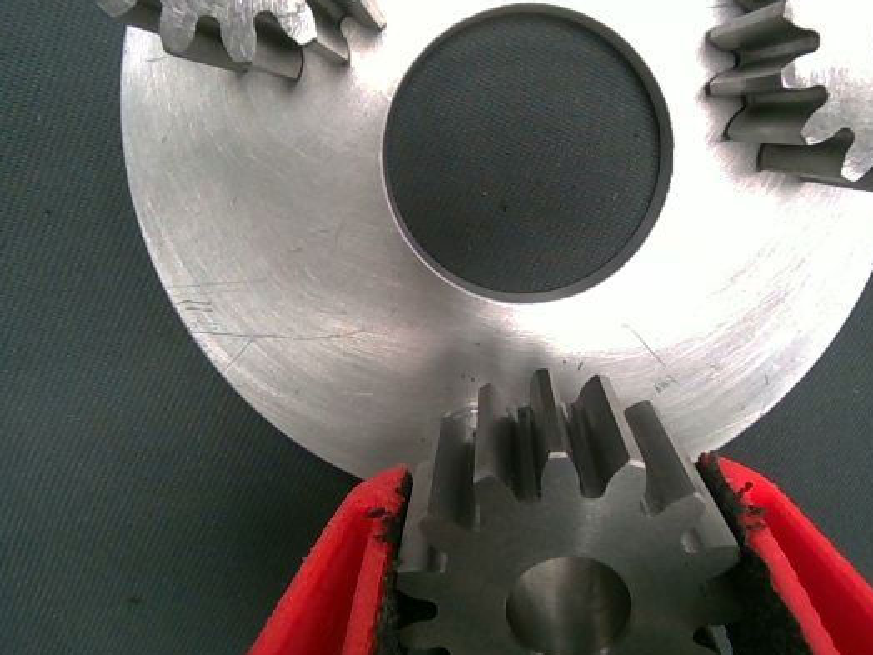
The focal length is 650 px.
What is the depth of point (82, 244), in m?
0.12
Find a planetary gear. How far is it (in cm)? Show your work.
Location: (568, 545)
Opposite edges: (404, 543), (735, 543)
Size in the image = 735 − 404 = 331 px
Actual size ≈ 3.9 cm
Distance = focal length × actual size ÷ size in the image = 650 × 3.9 ÷ 331 = 7.7 cm
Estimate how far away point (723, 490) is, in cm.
8.1
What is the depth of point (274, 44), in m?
0.09
